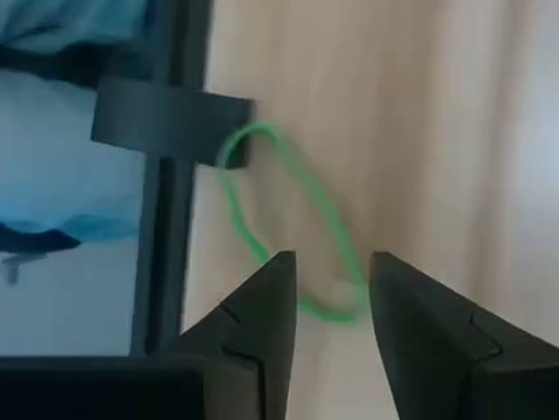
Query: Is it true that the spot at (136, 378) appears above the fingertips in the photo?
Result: No.
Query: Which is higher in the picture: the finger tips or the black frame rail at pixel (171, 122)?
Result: The black frame rail at pixel (171, 122) is higher in the picture.
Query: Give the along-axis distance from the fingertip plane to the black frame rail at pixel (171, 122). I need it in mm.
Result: Approximately 64 millimeters.
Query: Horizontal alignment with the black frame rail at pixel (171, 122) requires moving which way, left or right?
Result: Left.
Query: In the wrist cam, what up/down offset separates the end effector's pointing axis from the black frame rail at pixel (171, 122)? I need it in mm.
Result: 23 millimeters up in the tool frame.
